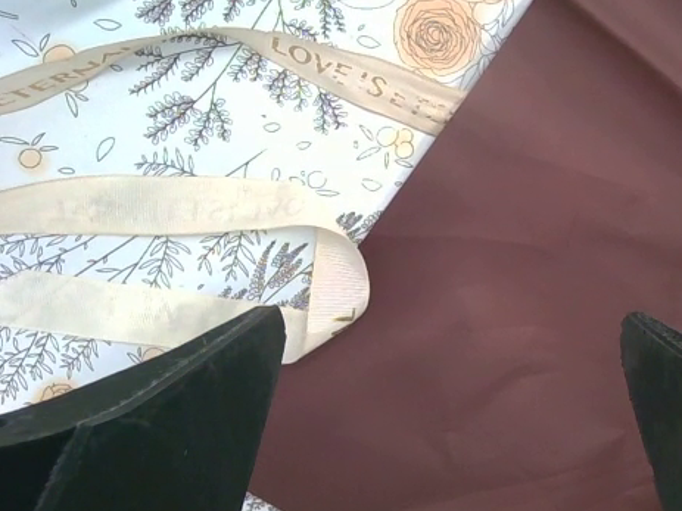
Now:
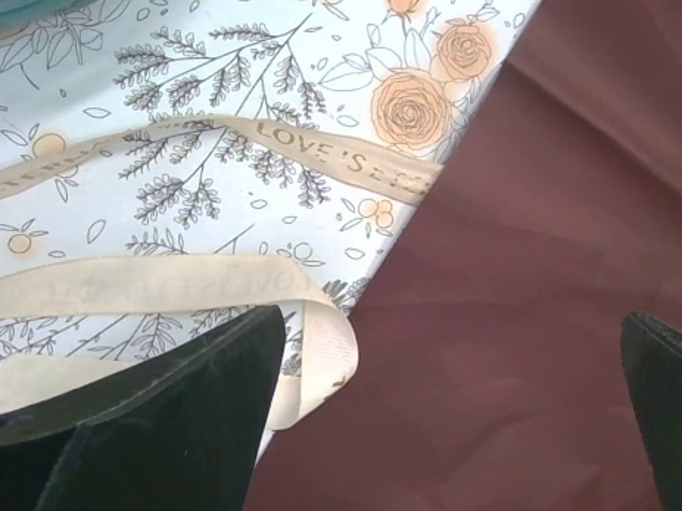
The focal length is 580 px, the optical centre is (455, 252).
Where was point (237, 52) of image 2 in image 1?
out of view
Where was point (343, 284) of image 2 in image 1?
[358, 217]
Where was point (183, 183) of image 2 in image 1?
[194, 102]
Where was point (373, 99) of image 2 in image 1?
[396, 19]
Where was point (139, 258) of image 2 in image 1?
[148, 178]
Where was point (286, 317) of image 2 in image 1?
[297, 248]
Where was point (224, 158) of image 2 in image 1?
[237, 77]
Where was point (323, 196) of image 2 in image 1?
[339, 122]
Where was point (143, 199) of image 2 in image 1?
[153, 117]
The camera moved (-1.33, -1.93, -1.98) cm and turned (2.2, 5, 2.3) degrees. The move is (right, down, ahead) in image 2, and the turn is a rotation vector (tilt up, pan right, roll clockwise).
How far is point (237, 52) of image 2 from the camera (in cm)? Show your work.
Match in image 1: out of view, so can't triangulate
Depth ≈ 25.9 cm
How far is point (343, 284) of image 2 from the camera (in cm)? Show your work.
Match in image 1: (358, 217)
Lens distortion: small
Corrected for the turn = (358, 217) rotated by (-2.2, -5, -2.3) degrees = (304, 244)
Disparity in y = 244 - 284 = -40 px
Pixels from centre = 244 - 252 = -8 px
Depth = (focal length * move down - pixels from centre * move ahead) / disparity = (580 * (-1.93) - (-8) * (-1.98)) / (-40) = (-1119.4 - 15.84) / (-40) = -1135.24 / (-40) = 28.4 cm
